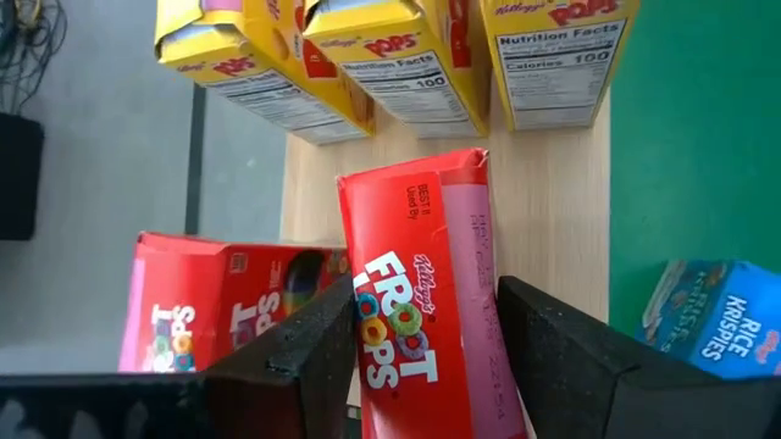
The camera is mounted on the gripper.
From the middle of the image, which direction, right or left, should a sideways sweep go so that it reaches the border having never met the yellow box at column 232, row 42? Format: JSON
Answer: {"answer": "right"}
If I add a logo on one half, which half makes it overlap the part of the yellow box at column 232, row 42, left or right? Format: JSON
Answer: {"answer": "left"}
